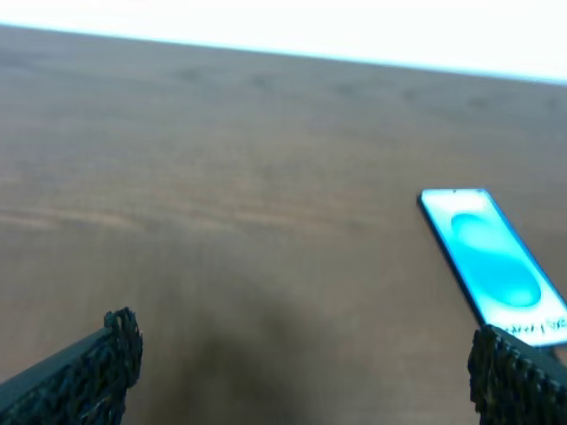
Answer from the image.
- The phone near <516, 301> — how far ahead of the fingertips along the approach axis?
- 0.159 m forward.
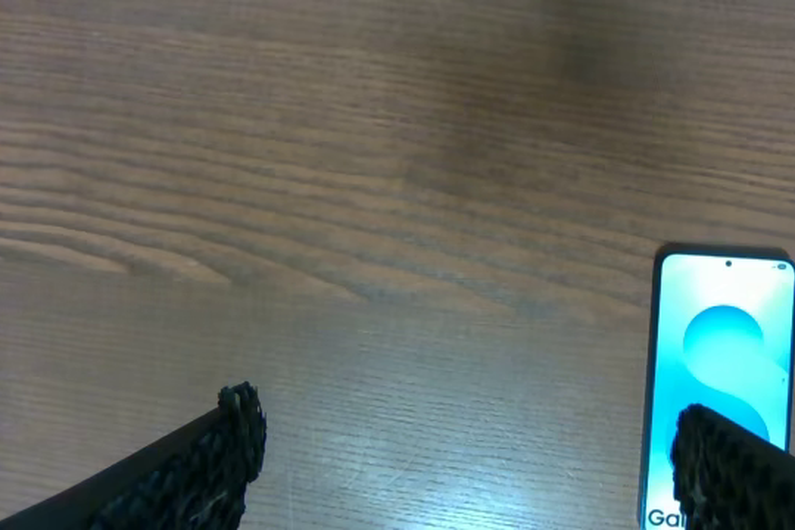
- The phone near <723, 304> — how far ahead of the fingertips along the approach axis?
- 0.152 m forward.
